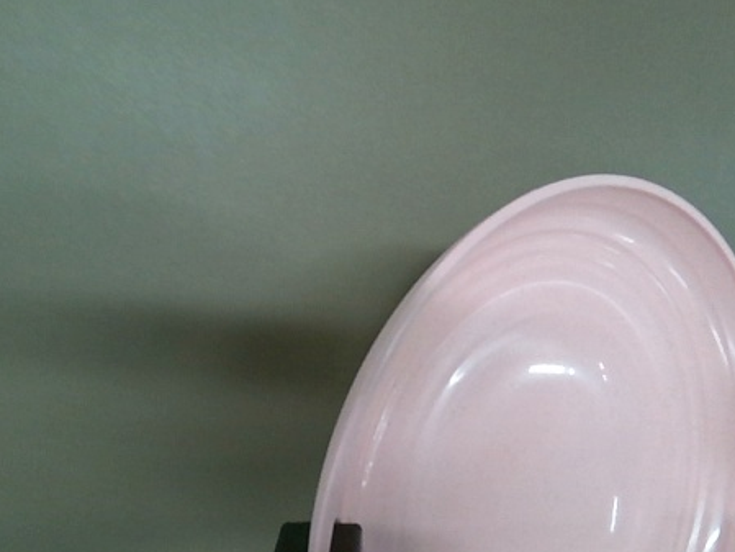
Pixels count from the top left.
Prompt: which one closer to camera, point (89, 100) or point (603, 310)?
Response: point (603, 310)

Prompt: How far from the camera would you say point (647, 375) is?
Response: 21.0 centimeters

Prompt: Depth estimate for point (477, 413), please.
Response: 18.4 centimeters

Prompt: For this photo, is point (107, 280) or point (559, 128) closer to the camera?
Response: point (107, 280)

